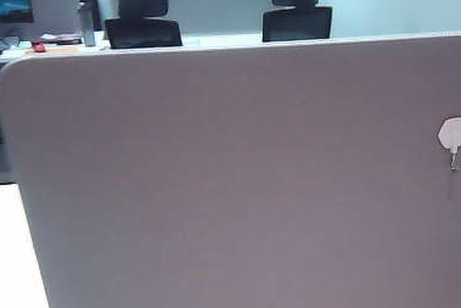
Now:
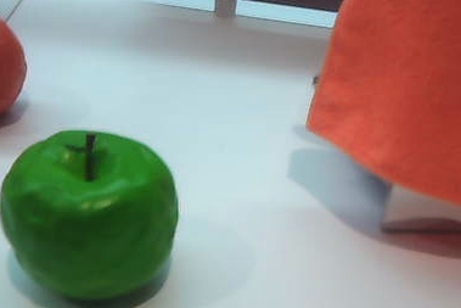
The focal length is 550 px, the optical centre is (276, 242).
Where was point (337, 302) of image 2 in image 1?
out of view
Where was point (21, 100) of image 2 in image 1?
out of view
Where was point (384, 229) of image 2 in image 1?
out of view
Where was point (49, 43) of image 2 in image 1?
out of view
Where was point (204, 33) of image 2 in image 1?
out of view
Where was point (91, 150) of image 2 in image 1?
out of view
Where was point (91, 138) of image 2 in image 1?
out of view
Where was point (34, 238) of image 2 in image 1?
out of view
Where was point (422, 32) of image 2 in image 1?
out of view
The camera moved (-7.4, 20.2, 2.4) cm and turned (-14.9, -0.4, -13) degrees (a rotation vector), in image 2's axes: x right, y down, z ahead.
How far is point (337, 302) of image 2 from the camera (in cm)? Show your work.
In image 1: out of view, so can't triangulate
Depth by eye ≈ 30.4 cm
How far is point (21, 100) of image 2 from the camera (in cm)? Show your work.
In image 1: out of view, so can't triangulate
Depth by eye ≈ 41.0 cm
